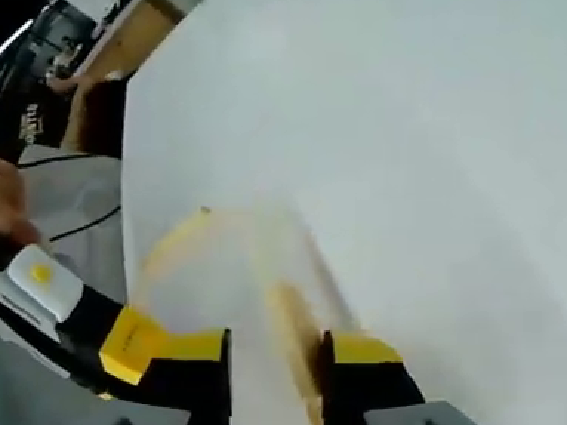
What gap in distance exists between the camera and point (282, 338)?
19.6 cm

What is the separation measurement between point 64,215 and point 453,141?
0.445 metres

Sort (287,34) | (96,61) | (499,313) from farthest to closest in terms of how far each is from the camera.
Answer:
(96,61) → (287,34) → (499,313)

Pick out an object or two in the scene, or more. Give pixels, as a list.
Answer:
- yellow latch [290,332]

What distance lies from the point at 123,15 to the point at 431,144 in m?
1.907

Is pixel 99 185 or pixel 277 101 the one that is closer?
pixel 277 101

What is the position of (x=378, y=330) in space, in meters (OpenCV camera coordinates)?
(0.054, 0.067, 0.163)

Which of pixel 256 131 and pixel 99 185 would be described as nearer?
pixel 256 131

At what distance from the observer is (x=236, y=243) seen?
0.810 feet

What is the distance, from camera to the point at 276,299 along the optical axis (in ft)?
0.683

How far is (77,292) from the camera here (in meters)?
0.096

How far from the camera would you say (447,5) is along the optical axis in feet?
0.653

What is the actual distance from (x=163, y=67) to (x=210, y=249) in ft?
1.356

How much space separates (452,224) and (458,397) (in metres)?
0.096

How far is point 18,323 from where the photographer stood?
12.4 cm

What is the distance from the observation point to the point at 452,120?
0.175 metres

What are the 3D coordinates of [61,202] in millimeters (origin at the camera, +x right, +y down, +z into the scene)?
(-310, -10, 359)

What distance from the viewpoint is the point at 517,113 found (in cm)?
14.8
